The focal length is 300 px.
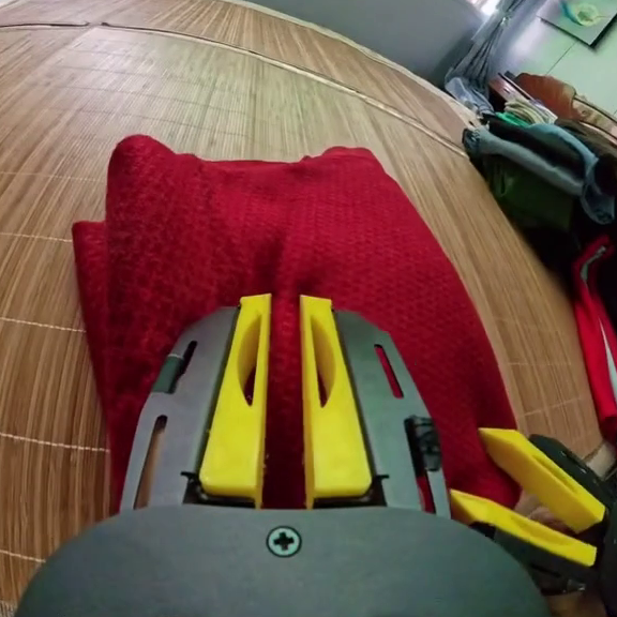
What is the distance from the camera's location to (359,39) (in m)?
1.632

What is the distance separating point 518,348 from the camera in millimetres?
437

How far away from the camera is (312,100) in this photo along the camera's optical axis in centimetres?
51.7

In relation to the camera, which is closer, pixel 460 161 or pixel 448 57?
pixel 460 161

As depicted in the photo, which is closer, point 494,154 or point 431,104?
point 494,154

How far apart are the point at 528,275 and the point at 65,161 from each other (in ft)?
2.859

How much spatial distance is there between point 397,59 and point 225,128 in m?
2.307

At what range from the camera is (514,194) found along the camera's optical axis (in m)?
0.707

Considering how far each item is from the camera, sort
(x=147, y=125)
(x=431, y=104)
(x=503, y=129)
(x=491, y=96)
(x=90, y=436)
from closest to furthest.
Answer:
(x=90, y=436) < (x=147, y=125) < (x=503, y=129) < (x=431, y=104) < (x=491, y=96)

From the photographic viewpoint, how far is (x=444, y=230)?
48.5cm

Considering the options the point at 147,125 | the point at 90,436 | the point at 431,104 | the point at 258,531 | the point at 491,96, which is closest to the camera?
the point at 258,531

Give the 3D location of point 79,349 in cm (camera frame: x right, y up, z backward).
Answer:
(-15.5, -2.9, -16.8)

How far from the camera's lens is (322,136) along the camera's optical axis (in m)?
0.451

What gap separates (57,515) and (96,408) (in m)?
0.077

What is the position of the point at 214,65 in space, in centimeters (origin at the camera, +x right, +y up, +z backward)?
(-16.5, 45.4, -43.8)

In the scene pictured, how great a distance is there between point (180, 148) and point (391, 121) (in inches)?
22.74

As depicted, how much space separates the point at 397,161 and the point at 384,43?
202.5 centimetres

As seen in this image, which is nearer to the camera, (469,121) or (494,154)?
(494,154)

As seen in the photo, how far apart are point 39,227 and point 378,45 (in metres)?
2.487

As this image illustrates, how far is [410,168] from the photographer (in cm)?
55.1

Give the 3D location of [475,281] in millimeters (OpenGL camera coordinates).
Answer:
(274, 44, -456)

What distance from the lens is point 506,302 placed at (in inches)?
19.10

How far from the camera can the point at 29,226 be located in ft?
0.591
